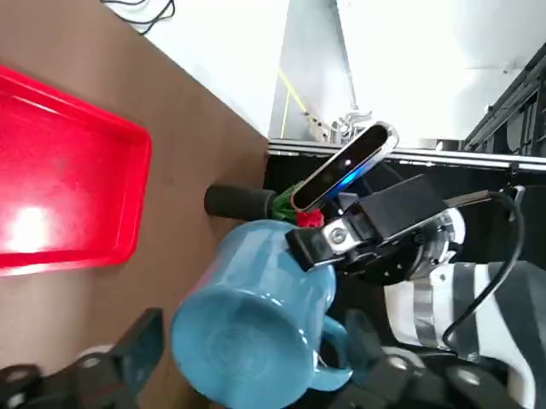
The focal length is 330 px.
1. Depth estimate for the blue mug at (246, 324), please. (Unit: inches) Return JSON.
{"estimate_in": 6.8}
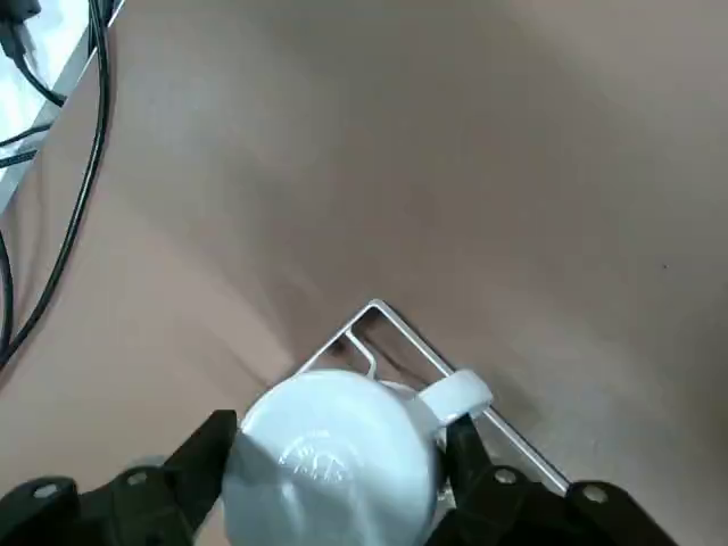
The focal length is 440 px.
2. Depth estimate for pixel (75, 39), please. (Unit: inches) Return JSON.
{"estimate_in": 11.4}
